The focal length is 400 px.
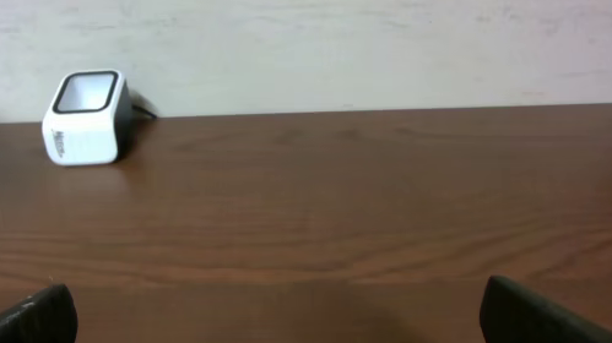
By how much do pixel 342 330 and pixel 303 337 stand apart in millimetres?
28

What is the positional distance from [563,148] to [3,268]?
2.031ft

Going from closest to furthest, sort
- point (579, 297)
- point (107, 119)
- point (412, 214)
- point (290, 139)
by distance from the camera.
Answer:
point (579, 297)
point (412, 214)
point (107, 119)
point (290, 139)

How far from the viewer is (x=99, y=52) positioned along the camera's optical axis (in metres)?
0.55

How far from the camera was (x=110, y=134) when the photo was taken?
45.9 centimetres

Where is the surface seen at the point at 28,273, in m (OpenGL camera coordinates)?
(-0.238, -0.088, -0.320)

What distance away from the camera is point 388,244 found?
36.0 centimetres

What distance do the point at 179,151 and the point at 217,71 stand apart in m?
0.14

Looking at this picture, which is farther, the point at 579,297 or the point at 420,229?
the point at 420,229

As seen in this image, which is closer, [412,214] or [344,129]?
[412,214]

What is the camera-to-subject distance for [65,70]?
55.9 cm

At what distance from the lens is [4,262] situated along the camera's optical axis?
1.086 feet

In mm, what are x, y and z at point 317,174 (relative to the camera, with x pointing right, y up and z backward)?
(12, -4, -461)

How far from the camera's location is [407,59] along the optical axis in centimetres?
58.7

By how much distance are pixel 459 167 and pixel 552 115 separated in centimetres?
22.2

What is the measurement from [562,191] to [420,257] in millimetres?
197

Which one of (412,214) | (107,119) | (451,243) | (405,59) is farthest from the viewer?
(405,59)

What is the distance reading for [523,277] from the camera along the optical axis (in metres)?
0.33

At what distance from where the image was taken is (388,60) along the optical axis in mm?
586

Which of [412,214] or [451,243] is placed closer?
[451,243]

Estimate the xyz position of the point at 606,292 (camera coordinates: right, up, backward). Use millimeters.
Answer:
(224, -91, -316)

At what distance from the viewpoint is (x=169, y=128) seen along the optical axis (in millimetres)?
569

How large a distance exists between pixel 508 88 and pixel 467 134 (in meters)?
0.14
